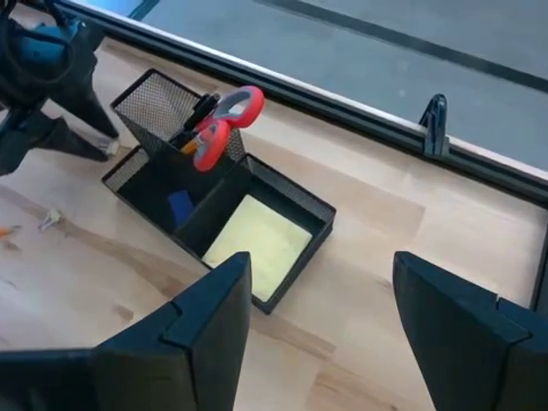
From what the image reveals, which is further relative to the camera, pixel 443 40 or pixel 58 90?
pixel 443 40

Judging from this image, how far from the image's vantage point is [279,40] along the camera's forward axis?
1.702m

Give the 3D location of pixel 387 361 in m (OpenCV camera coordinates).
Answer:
(0.098, 0.135, 0.316)

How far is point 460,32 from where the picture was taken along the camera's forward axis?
1.637m

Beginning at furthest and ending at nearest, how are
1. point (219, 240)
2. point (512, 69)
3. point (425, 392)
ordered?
point (512, 69) → point (219, 240) → point (425, 392)

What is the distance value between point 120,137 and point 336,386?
0.356 meters

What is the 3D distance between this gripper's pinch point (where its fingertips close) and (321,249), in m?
0.259

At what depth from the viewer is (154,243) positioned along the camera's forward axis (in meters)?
0.380

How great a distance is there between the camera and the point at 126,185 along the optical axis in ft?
1.337

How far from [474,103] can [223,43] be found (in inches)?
44.47

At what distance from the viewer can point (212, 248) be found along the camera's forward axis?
0.368m

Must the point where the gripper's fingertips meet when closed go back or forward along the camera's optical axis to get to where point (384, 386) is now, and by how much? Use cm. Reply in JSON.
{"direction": "forward", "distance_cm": 20.0}

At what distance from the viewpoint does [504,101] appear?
1455mm

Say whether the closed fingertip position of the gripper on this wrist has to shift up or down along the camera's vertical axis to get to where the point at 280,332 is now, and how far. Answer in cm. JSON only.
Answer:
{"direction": "down", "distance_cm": 9.6}

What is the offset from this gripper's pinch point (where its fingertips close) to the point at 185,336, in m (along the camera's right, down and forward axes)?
(-0.032, 0.003, -0.047)

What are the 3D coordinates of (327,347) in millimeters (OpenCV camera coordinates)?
(47, 125, 325)

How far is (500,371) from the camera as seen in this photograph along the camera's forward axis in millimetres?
60

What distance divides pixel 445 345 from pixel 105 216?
387 mm

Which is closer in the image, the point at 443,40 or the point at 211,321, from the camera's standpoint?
the point at 211,321

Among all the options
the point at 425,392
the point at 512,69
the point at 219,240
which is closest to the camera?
the point at 425,392

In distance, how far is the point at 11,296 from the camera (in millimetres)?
370

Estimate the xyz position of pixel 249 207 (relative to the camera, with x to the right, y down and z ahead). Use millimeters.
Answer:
(-24, 2, 383)

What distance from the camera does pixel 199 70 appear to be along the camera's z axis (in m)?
0.477

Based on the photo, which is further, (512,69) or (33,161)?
(512,69)

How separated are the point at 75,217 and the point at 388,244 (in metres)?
0.325

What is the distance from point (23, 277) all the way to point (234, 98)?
0.914 ft

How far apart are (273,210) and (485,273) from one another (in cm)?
21.3
